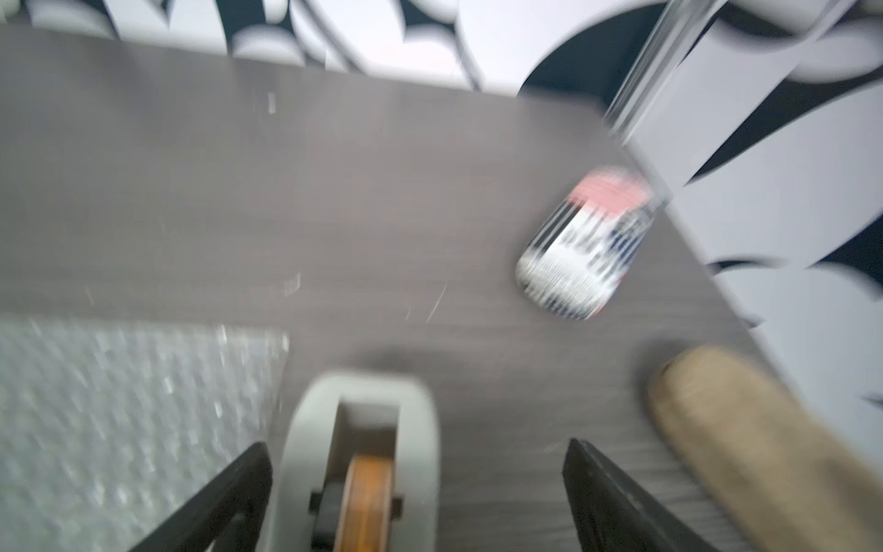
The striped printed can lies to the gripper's right.
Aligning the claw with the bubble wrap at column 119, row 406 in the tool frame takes 14 cm to the left and 2 cm down.
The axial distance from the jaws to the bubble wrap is 4 cm.
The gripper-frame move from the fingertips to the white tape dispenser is 4 cm to the left, 0 cm up and 1 cm forward.
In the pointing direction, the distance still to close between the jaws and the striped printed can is 11 cm.
